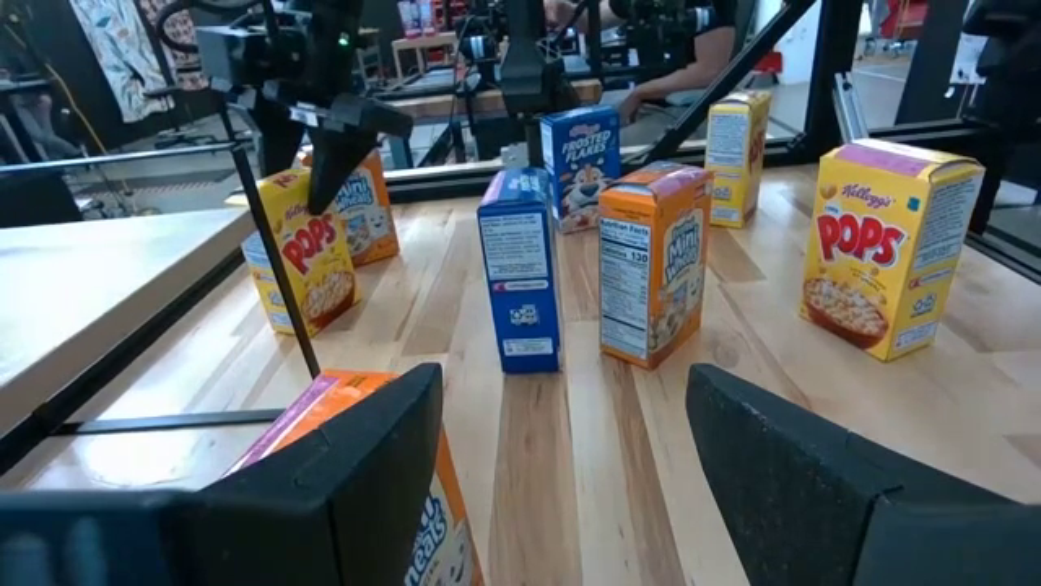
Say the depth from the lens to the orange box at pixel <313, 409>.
16.2cm

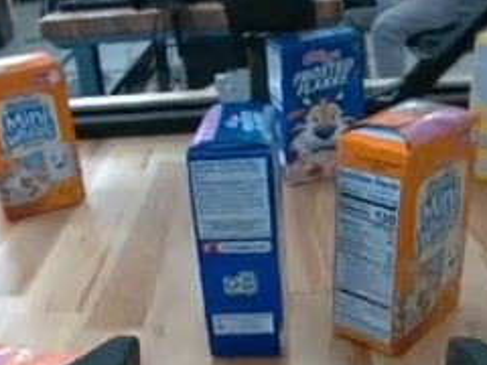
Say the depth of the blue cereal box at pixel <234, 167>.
31.6cm

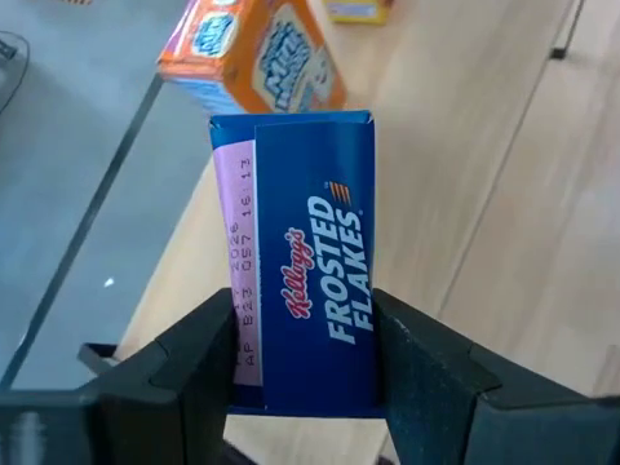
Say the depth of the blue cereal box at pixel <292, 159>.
9.1cm

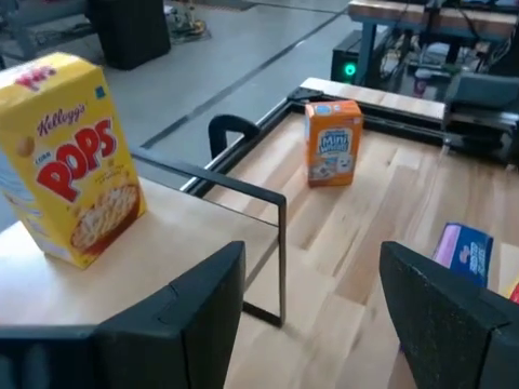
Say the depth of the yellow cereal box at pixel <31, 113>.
18.6cm

